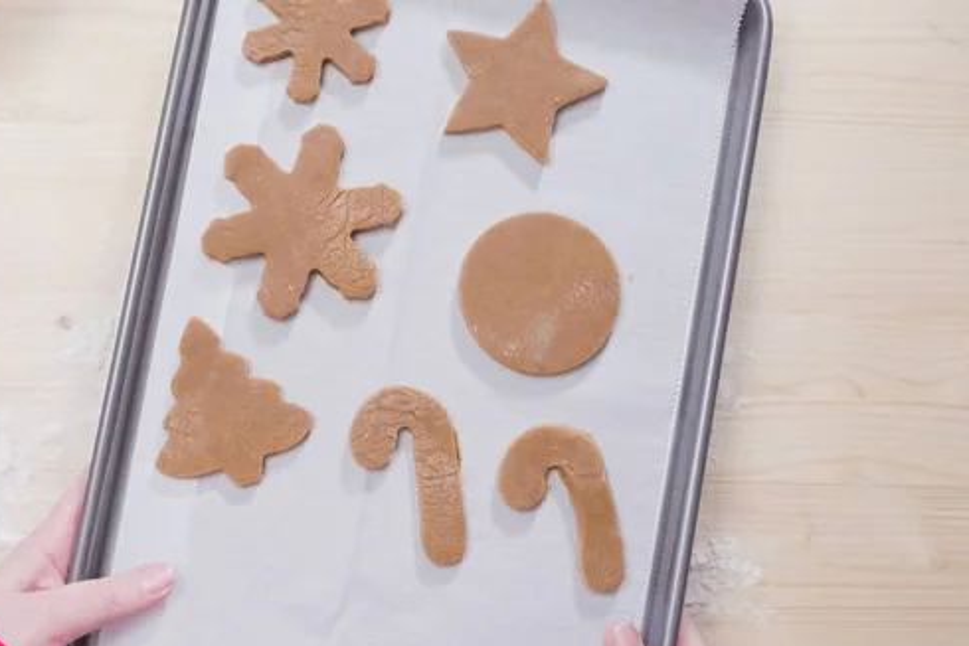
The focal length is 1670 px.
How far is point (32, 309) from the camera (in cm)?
85.9
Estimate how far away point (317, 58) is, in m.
0.808
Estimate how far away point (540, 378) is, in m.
0.784
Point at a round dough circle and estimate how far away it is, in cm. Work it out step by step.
Position in the image: (540, 293)
Edge pixels: (499, 222), (580, 364)
Apparent span = sqrt((580 - 499)**2 + (364 - 222)**2) = 163 px
Actual span ~ 7.7 cm
Distance = focal length * actual span / apparent span = 1670 * 7.7 / 163 = 78.9 cm
